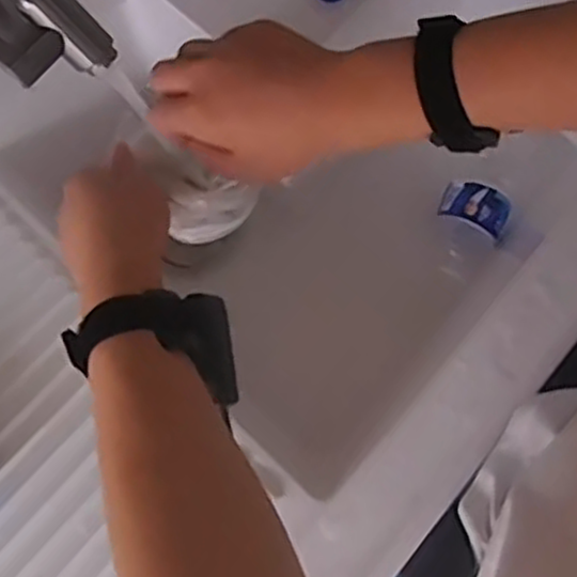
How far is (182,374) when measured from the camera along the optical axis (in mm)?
416

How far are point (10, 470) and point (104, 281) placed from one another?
24.7 centimetres

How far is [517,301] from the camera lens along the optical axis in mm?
593

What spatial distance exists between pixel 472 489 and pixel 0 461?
33.8cm

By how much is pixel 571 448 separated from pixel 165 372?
22.9 centimetres

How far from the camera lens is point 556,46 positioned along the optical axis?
38.3 cm

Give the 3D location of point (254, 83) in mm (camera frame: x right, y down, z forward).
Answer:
(-19, -115, 425)

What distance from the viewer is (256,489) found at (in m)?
0.398

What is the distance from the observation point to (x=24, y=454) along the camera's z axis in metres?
0.609

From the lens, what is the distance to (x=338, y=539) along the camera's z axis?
0.576 metres

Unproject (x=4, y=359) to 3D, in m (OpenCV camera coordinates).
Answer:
(-0.217, 0.051, 0.619)

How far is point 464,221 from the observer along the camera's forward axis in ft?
2.477

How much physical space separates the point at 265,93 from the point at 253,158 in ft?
0.145

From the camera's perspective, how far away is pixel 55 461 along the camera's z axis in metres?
0.614

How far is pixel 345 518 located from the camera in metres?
0.583

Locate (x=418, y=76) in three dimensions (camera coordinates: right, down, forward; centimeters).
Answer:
(6.9, -11.3, 40.0)

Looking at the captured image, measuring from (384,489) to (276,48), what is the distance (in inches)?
12.86
